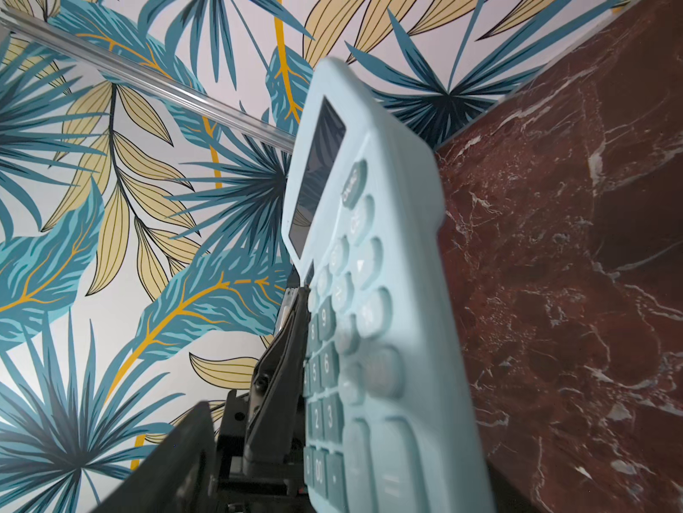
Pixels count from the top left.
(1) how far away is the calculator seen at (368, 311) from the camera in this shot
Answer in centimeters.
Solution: Around 7.1cm.
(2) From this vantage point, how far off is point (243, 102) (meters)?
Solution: Around 0.655m.
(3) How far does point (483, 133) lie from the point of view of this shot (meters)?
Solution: Around 0.476m.
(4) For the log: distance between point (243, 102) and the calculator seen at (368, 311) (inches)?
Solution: Around 28.5in.
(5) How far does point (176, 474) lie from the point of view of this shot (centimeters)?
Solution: Around 6.9cm.
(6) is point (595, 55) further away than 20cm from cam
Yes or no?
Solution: Yes.
